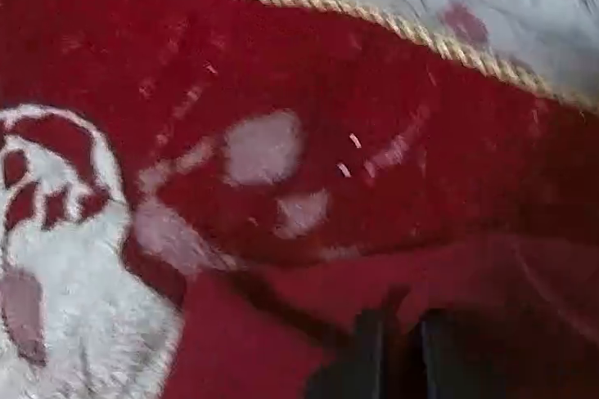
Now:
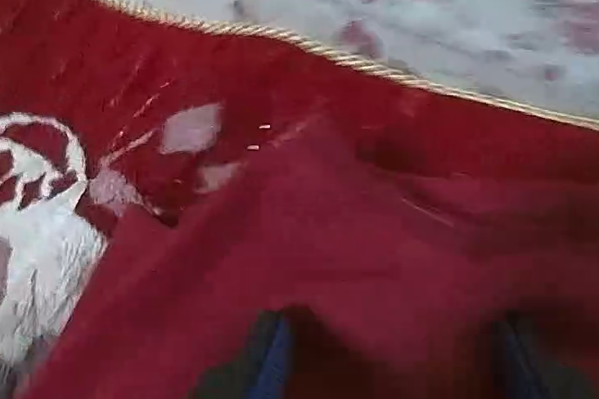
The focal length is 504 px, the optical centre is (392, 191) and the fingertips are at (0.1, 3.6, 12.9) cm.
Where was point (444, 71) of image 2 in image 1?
[569, 76]
